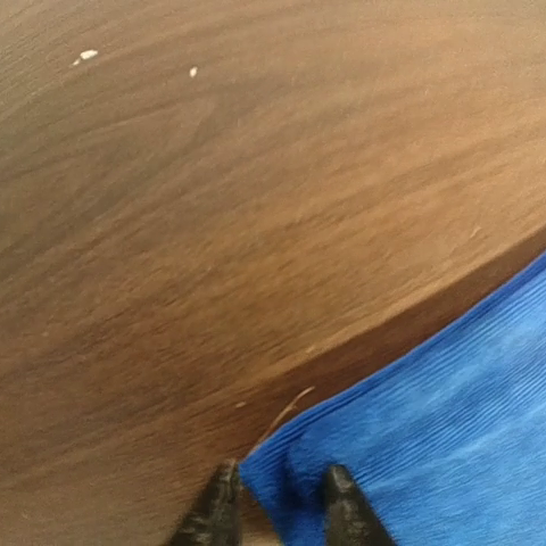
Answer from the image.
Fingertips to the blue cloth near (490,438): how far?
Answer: 0.071 m.
